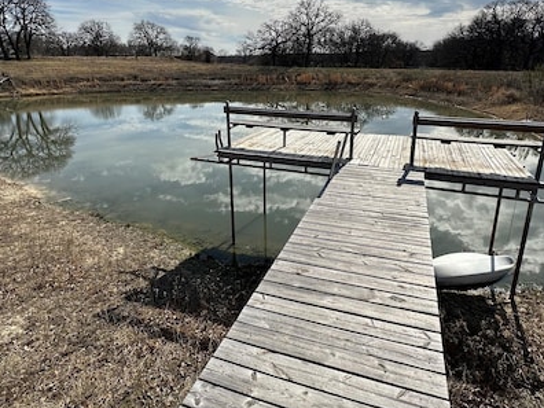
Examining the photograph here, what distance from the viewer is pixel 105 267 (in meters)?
7.43

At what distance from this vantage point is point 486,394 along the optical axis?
4.73 metres

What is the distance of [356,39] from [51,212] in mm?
56958

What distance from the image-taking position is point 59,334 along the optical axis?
561cm

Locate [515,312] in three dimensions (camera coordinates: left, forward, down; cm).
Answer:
(-396, 651, 171)

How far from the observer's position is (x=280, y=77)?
3827 centimetres

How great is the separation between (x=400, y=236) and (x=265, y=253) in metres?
4.01

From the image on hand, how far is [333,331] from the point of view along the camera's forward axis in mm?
3381

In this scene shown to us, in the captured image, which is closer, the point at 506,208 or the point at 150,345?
the point at 150,345

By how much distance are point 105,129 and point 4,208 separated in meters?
11.5

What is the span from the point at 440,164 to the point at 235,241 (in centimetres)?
467

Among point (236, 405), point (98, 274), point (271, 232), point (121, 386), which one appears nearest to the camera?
point (236, 405)

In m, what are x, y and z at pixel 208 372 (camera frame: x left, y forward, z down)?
(0.46, 3.00, 1.21)

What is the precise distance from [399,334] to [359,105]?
2671cm

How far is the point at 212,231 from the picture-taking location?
9.32m

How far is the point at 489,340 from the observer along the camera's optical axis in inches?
229

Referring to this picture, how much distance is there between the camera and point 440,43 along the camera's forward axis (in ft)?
202

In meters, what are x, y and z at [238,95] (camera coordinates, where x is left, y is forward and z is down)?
(3.10, 34.73, -10.15)

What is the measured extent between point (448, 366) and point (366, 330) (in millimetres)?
2668

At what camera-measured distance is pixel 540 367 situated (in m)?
5.23

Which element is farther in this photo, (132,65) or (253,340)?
(132,65)

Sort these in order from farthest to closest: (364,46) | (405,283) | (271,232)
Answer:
(364,46) > (271,232) > (405,283)

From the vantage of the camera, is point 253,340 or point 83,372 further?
point 83,372
